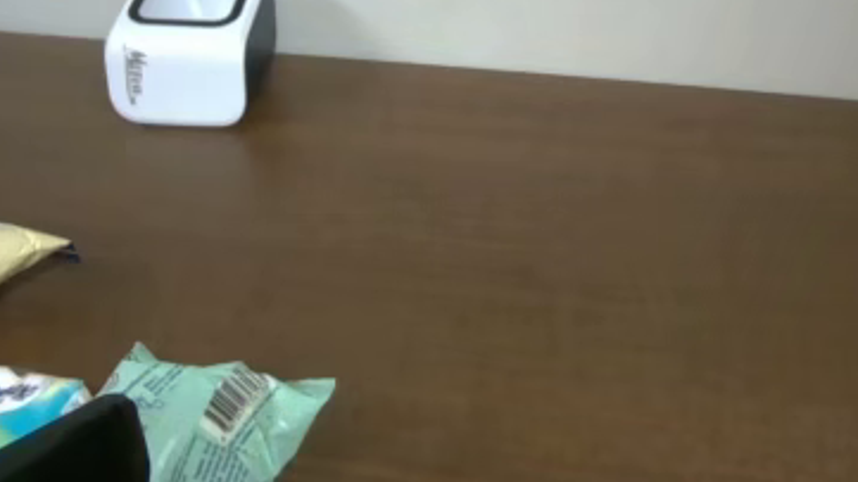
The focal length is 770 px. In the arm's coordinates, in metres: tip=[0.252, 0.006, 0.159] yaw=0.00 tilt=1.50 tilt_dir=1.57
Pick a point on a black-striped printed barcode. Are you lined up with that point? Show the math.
Black-striped printed barcode: at (243, 388)
Going straight down, the gripper lands: below the image
Gap right in the image ≈ -0.090 m
Gap up in the image ≈ 0.131 m
Image right, in the arm's axes = (cos(yaw), sin(yaw)) = (cos(0.00), sin(0.00)) = (1.000, 0.000)
Image up, in the arm's axes = (-sin(yaw), cos(yaw)) = (0.000, 1.000)
Move = gap right · image right + gap up · image up = -0.090 · (1.000, 0.000) + 0.131 · (0.000, 1.000) = (-0.090, 0.131) m
New position = tip + move = (0.252, 0.006) + (-0.090, 0.131) = (0.162, 0.137) m
Distance to move = √((-0.090)² + 0.131²) = 0.159 m
Lined up (within 0.02 m)? 0.159 ≥ 0.02, so no
